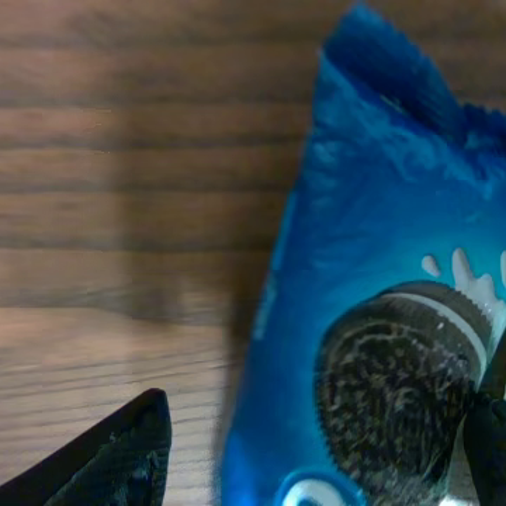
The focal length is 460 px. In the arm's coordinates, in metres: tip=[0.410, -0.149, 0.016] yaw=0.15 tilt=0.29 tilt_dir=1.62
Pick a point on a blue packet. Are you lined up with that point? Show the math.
Blue packet: pixel (435, 176)
Spot straight below the gripper: (310, 414)
Error right in the picture ≈ 0.020 m
Error up in the picture ≈ 0.048 m
Picture right, in the arm's axes = (cos(yaw), sin(yaw)) = (cos(0.15), sin(0.15)) = (0.989, 0.149)
Picture up, in the arm's axes = (-sin(yaw), cos(yaw)) = (-0.149, 0.989)
Move = error right × picture right + error up × picture up = 0.020 × (0.989, 0.149) + 0.048 × (-0.149, 0.989) = (0.013, 0.050) m
Goal = tip + move = (0.410, -0.149) + (0.013, 0.050) = (0.423, -0.099) m
Distance to move = √(0.013² + 0.050²) = 0.052 m
Lined up (within 0.02 m)? 0.052 ≥ 0.02, so no
